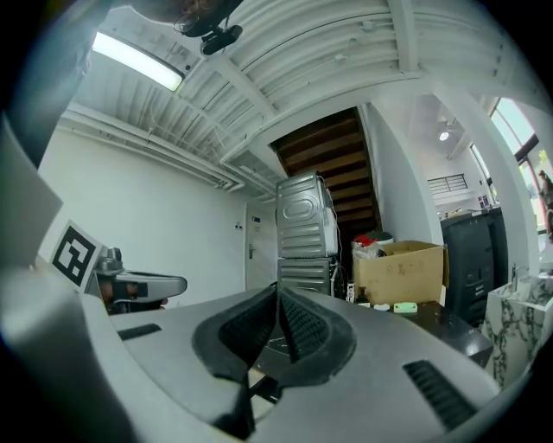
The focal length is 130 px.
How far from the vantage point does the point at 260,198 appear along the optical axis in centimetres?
336.4

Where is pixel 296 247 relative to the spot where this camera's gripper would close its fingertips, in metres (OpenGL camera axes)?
(0.176, -0.187, -1.069)

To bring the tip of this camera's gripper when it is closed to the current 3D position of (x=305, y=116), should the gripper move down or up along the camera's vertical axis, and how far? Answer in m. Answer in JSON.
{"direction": "up", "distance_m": 1.272}

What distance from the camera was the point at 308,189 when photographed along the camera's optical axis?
1.220m

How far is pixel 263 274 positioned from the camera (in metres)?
3.052

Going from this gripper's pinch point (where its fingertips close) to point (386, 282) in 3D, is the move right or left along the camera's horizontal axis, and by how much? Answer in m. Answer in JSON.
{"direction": "right", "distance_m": 0.595}

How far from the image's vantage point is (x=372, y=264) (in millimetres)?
609

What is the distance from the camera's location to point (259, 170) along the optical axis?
2.593m

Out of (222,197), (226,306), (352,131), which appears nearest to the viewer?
(226,306)

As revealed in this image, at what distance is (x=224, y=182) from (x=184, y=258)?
1.553m

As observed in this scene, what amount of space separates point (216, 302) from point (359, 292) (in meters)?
0.784

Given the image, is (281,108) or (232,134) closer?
(281,108)

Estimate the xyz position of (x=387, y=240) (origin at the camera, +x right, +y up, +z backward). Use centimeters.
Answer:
(126.8, -21.4, -125.2)

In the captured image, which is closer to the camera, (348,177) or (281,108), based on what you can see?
(281,108)

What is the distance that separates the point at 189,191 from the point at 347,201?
280.9cm

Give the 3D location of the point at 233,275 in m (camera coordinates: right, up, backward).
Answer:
(-0.877, -1.060, -2.389)

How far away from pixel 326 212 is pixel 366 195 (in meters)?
1.396

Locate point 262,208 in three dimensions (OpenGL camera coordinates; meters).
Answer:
(-0.433, 0.365, -3.477)

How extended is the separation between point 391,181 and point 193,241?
290.0 centimetres

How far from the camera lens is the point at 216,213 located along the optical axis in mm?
2343

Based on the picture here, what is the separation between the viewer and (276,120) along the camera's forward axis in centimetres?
131.3

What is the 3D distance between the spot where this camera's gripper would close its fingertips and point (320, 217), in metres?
1.075

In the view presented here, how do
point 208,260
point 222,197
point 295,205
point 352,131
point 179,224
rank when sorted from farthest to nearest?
1. point 222,197
2. point 208,260
3. point 179,224
4. point 352,131
5. point 295,205

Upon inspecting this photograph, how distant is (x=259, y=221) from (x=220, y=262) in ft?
4.746

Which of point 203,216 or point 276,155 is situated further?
point 203,216

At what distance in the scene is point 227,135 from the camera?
5.543ft

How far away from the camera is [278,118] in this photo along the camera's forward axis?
4.234ft
